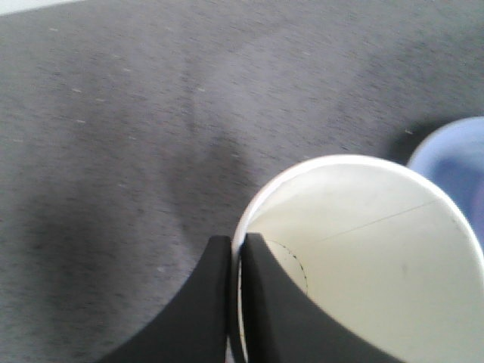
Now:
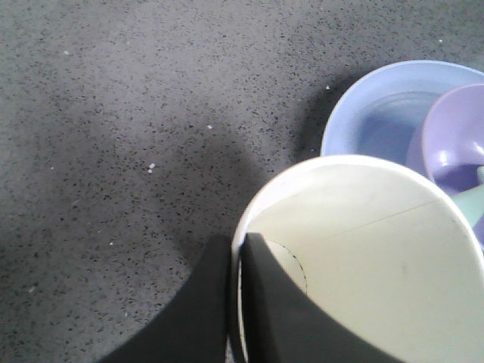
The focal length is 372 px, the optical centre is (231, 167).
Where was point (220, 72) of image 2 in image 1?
[320, 110]
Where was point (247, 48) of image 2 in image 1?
[344, 92]
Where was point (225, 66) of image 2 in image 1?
[325, 105]
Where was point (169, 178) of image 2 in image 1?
hidden
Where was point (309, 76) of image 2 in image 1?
[395, 120]
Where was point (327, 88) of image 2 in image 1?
[410, 131]
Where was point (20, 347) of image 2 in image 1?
hidden
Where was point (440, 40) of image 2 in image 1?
out of view
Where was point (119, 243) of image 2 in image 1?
hidden
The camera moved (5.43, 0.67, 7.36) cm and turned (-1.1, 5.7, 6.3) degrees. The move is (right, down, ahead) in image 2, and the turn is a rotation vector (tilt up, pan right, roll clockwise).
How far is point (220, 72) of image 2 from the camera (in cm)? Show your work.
Same point in image 1: (320, 110)
Lens distortion: small
Corrected for the turn = (320, 110) rotated by (1.1, -5.7, -6.3) degrees = (275, 96)
Shift in x = 275 − 220 = 55 px
Pixels from centre = 275 − 231 = 44 px
Depth = (focal length × move right − pixels from centre × move ahead) / shift = (372 × 5.43 − 44 × 7.36) / 55 = (2019.96 − 323.84) / 55 = 1696.12 / 55 = 30.8 cm
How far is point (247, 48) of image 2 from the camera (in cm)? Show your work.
Same point in image 1: (344, 92)
Lens distortion: small
Corrected for the turn = (344, 92) rotated by (1.1, -5.7, -6.3) degrees = (296, 77)
Shift in x = 296 − 247 = 49 px
Pixels from centre = 296 − 231 = 65 px
Depth = (focal length × move right − pixels from centre × move ahead) / shift = (372 × 5.43 − 65 × 7.36) / 49 = (2019.96 − 478.4) / 49 = 1541.56 / 49 = 31.5 cm
